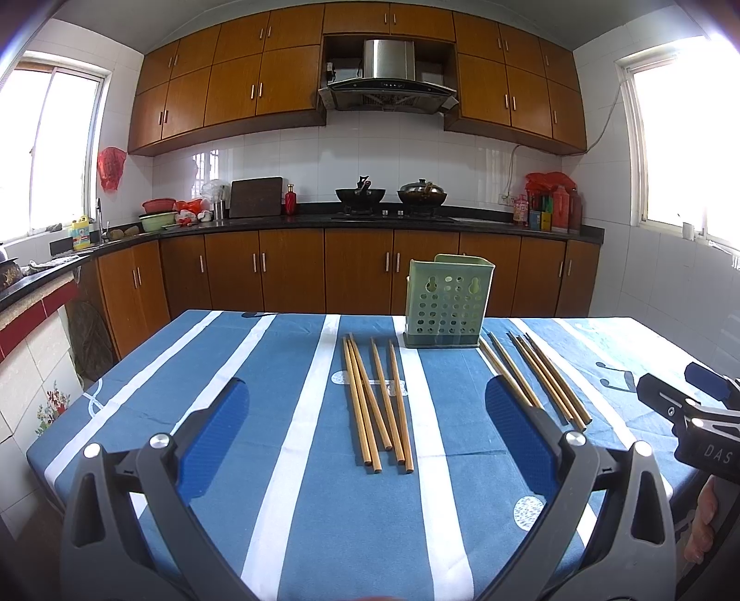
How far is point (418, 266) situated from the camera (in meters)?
0.41

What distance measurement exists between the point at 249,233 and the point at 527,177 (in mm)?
2105

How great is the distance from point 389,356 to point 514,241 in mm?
1473

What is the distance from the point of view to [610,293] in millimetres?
1465

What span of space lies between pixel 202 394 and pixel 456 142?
2.24 meters

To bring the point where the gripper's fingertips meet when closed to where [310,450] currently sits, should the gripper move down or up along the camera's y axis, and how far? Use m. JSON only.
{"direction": "down", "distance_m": 0.111}

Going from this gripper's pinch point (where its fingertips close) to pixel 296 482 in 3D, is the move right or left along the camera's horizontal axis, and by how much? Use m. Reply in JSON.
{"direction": "left", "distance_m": 0.064}

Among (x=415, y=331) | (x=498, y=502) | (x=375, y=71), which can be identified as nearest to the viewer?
(x=498, y=502)

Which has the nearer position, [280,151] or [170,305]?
[170,305]

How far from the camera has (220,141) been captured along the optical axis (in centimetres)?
181.5

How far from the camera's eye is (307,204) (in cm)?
199.7

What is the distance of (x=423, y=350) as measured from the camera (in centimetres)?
45.4

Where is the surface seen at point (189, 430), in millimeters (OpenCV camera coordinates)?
(-58, 42, 72)

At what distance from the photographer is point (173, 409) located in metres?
0.27

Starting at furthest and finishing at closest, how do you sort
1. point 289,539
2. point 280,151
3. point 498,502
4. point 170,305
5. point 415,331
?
1. point 280,151
2. point 170,305
3. point 415,331
4. point 498,502
5. point 289,539

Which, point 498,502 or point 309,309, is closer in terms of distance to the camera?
point 498,502

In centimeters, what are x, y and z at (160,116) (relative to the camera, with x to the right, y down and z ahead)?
(-159.0, -141.3, 135.9)

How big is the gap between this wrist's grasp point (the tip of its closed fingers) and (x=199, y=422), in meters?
0.08

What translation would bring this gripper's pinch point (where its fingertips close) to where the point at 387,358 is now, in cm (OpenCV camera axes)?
(2.8, 5.1, 29.6)

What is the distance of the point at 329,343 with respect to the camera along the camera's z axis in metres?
0.47

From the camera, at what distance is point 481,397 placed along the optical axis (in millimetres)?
330

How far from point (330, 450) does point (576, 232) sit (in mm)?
2302

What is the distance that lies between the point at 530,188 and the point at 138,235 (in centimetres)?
293.4

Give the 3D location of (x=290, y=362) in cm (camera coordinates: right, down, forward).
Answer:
(-11.7, 8.9, 40.2)

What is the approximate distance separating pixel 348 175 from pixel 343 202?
38.1 cm

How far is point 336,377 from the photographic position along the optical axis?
0.37m

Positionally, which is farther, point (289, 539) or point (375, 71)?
point (375, 71)
